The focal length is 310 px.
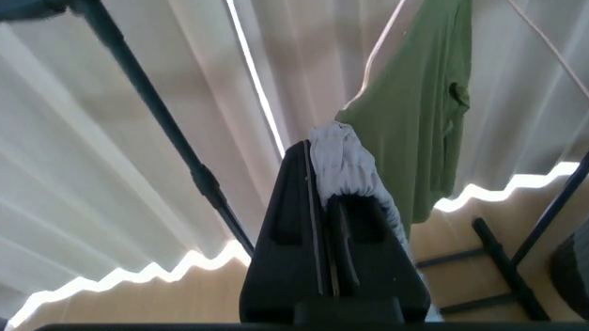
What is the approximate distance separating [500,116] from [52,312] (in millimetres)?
1784

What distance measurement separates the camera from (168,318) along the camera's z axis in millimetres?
1142

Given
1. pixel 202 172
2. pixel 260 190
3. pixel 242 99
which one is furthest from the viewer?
pixel 260 190

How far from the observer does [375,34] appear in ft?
1.890

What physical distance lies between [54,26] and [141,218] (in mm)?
583

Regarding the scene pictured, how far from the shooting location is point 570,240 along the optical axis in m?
0.935

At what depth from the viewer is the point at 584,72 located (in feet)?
2.348

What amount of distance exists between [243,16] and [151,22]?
154 millimetres

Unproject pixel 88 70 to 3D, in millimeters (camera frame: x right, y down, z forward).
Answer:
(-375, -174, 548)

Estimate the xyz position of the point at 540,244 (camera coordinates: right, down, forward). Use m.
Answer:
(0.820, 0.265, 1.016)

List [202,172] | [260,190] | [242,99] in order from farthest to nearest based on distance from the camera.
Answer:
[260,190]
[242,99]
[202,172]

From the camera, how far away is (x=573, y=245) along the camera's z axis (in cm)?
91.1

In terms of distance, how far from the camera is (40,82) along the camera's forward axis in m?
0.553

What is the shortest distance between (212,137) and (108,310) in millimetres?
998

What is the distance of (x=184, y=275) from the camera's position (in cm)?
122.3

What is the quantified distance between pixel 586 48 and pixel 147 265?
1.449 m

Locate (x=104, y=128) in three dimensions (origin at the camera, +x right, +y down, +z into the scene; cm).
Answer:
(-40.8, -8.0, 64.8)

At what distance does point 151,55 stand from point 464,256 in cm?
110.9

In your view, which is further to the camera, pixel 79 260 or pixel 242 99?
pixel 79 260

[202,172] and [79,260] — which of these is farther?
[79,260]

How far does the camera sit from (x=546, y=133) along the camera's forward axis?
855 mm

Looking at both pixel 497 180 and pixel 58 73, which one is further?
pixel 497 180

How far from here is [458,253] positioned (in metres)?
1.057
